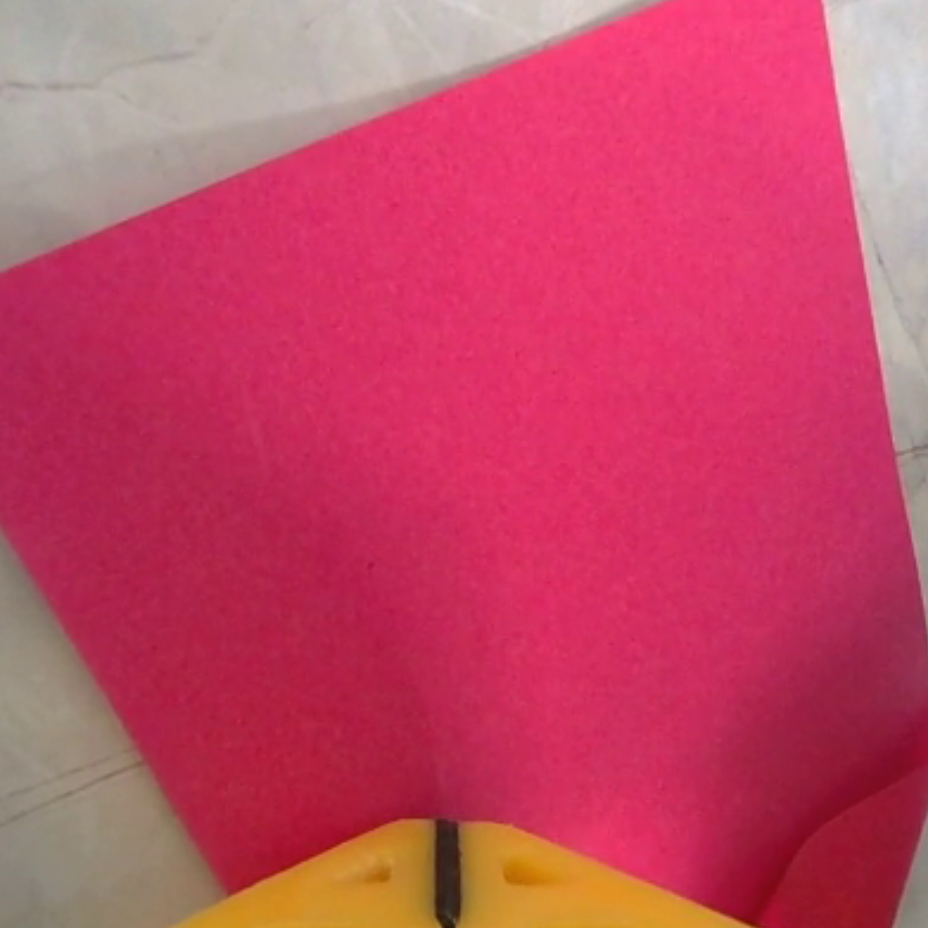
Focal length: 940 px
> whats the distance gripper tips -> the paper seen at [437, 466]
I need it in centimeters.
4.1 centimeters.
